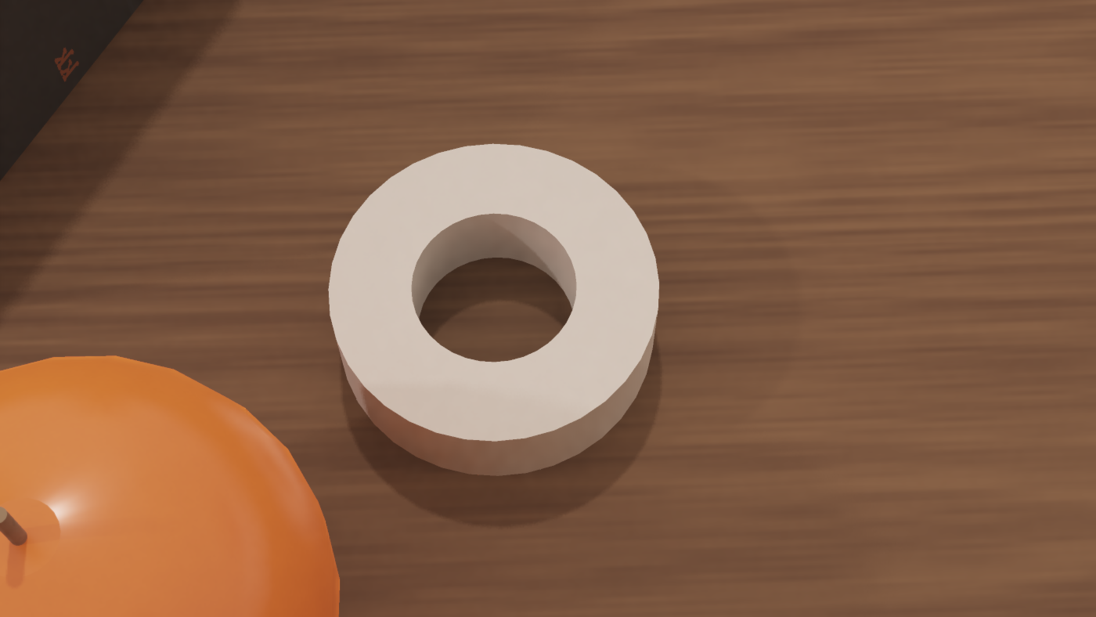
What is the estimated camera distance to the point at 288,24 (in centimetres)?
37.3

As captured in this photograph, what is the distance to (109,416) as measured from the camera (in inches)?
10.08

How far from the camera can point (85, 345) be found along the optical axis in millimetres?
340

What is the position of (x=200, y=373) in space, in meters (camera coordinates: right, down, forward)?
(-0.070, 0.013, 0.337)

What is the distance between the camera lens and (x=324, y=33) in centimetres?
37.2

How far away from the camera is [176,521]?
24.8cm

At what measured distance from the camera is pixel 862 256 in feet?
1.144

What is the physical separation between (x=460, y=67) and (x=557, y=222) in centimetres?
5.6

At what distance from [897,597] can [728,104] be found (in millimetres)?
113

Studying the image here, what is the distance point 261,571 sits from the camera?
0.834 ft

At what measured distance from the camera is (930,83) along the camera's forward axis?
0.367 m

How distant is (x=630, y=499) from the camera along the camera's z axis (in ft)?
1.069

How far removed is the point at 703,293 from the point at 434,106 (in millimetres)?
72

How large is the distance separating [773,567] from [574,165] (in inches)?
3.47

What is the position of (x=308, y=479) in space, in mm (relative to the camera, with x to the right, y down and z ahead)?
(-47, 33, 327)

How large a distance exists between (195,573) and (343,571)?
75 millimetres

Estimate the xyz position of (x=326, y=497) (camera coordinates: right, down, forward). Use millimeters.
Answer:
(-43, 37, 326)

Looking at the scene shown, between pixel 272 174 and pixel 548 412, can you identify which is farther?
pixel 272 174

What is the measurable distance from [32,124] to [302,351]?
0.079 meters

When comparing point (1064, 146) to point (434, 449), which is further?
point (1064, 146)
